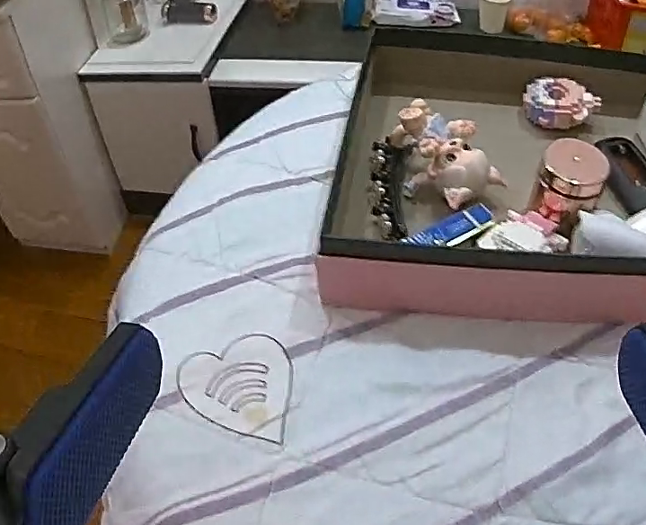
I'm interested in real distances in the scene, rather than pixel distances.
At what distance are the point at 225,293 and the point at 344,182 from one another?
101 mm

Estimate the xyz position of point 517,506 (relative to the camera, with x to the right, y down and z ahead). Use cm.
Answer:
(9.1, 12.4, 24.4)

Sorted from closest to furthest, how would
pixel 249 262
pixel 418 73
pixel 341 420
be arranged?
pixel 341 420, pixel 249 262, pixel 418 73

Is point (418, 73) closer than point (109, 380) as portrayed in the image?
No

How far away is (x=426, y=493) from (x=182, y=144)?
1054 mm

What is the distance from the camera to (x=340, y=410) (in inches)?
11.25

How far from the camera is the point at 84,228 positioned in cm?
122.9

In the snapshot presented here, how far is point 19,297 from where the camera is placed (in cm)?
123.7

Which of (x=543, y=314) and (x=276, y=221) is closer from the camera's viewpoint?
(x=543, y=314)

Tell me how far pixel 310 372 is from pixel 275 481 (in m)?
0.065

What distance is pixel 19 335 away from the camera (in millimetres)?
1171

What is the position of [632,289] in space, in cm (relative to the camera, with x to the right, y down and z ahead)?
(17.4, 2.1, 27.9)

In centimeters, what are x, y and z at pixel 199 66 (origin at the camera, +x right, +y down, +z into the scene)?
(-25.0, -37.6, 102.8)

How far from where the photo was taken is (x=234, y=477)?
0.265m

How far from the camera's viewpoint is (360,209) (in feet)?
1.228

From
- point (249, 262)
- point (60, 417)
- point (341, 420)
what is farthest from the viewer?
point (249, 262)

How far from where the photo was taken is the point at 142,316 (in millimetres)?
332

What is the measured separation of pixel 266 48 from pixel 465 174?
88.7cm

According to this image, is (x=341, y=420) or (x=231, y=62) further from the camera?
(x=231, y=62)

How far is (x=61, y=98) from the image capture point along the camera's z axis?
1.017 metres

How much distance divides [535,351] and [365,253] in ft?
0.373

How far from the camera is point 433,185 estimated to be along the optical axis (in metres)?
0.384

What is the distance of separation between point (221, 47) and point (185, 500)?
1019 mm
